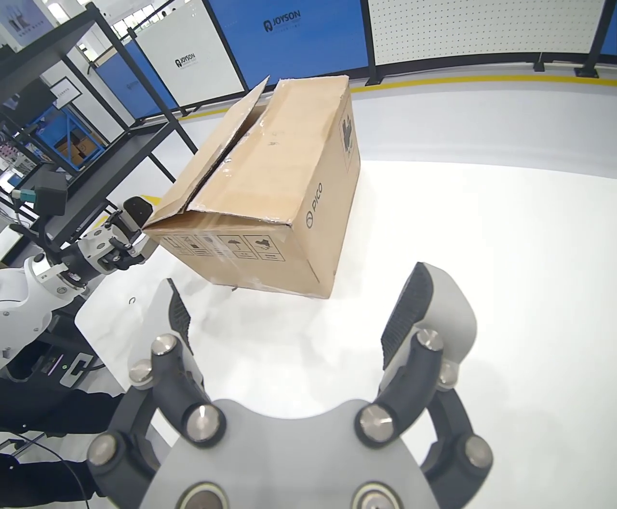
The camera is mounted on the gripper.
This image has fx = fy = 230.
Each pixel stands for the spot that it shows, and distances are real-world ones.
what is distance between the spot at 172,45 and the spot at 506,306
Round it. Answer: 3.62 m.
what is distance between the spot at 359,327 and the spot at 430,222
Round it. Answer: 0.20 m.
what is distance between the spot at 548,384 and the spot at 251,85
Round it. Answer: 3.15 m.
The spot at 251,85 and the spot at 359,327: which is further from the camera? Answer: The spot at 251,85.
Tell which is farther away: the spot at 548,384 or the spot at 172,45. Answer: The spot at 172,45.
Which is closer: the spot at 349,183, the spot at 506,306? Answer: The spot at 506,306.
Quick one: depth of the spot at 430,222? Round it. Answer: 0.35 m.
